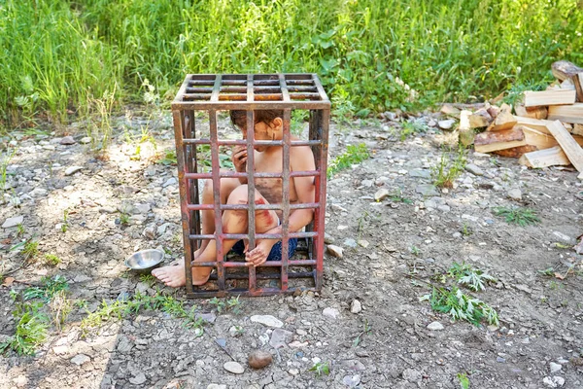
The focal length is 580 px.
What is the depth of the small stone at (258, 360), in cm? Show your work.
Endpoints: (247, 359), (272, 359)
Physical span ≈ 9.7 cm
Span in pixels = 272 − 247 = 25 px
Distance from the camera = focal length × physical span / span in pixels = 580 × 9.7 / 25 = 225.0 cm
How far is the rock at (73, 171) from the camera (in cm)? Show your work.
Endpoints: (64, 174), (82, 167)
Physical span ≈ 13.1 cm
Span in pixels = √((82 − 64)² + (174 − 167)²) = 19 px
Distance from the camera = focal length × physical span / span in pixels = 580 × 13.1 / 19 = 399.9 cm
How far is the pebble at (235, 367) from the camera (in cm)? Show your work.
Endpoints: (223, 364), (244, 371)
Physical span ≈ 8.3 cm
Span in pixels = √((244 − 223)² + (371 − 364)²) = 22 px
Distance from the camera = focal length × physical span / span in pixels = 580 × 8.3 / 22 = 218.8 cm
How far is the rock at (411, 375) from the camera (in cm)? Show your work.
Endpoints: (401, 374), (421, 377)
Physical span ≈ 7.8 cm
Span in pixels = √((421 − 401)² + (377 − 374)²) = 20 px
Distance from the camera = focal length × physical span / span in pixels = 580 × 7.8 / 20 = 226.2 cm
